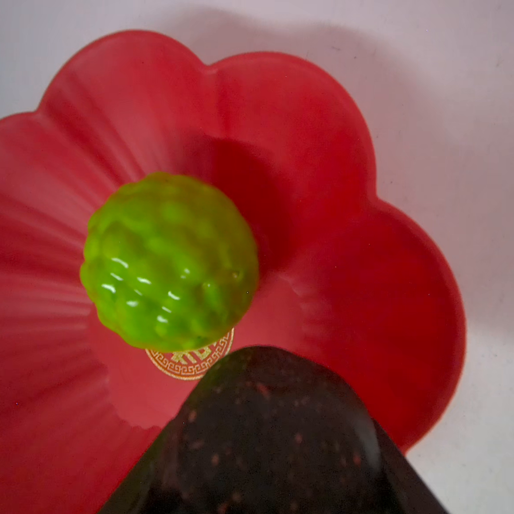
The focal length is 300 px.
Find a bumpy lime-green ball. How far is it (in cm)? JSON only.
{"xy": [169, 274], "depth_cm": 11.4}
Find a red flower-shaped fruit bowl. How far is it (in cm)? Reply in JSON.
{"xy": [48, 403], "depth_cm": 17.9}
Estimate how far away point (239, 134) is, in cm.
14.4
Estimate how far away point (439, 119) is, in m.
0.158
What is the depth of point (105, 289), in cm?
11.6
